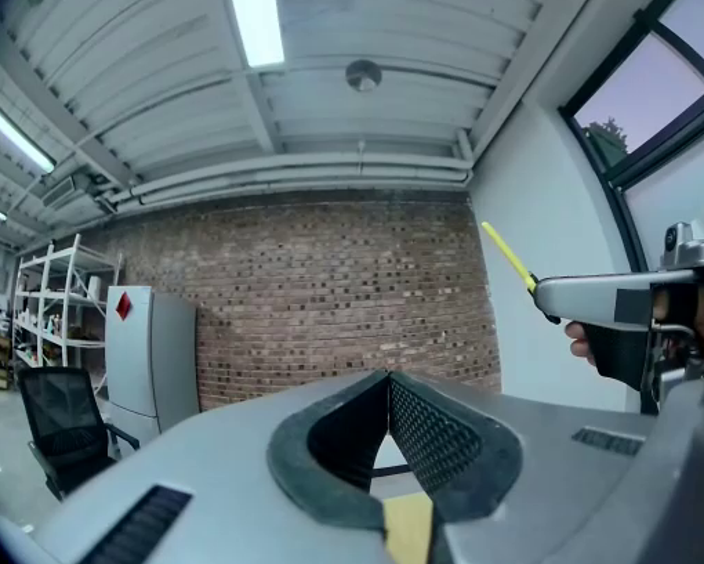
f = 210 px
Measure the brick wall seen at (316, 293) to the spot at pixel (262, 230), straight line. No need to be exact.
Looks like 0.8 m.
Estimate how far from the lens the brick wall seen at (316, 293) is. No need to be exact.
1.7 m.
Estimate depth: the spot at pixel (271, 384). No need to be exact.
About 1.5 m from the camera.
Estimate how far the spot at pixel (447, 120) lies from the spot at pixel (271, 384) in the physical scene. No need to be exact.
Estimated: 2.6 m.
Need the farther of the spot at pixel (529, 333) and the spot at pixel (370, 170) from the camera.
The spot at pixel (370, 170), by depth.
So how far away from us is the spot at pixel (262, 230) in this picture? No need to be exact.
Close to 1.8 m.
